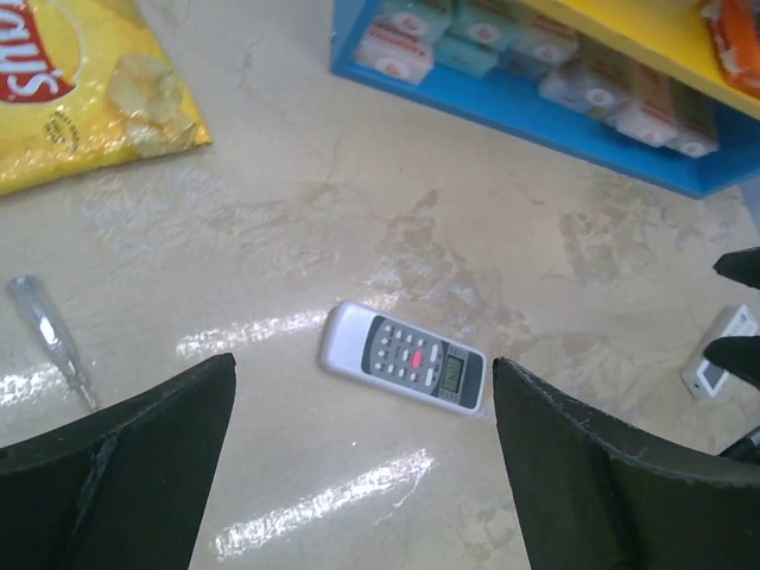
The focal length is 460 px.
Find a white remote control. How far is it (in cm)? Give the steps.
Position in the image: (375, 349)
Opposite edges: (394, 390), (416, 326)
Size in pixels = √((416 - 394)² + (390 - 326)²) = 68 px
Physical size ≈ 5.2 cm
Depth = focal length · physical size / size in pixels = 460 · 5.2 / 68 = 35.2 cm
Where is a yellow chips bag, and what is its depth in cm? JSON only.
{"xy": [93, 97], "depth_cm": 28.8}
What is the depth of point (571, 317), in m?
0.454
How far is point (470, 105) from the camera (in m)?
0.451
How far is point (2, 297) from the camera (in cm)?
26.4
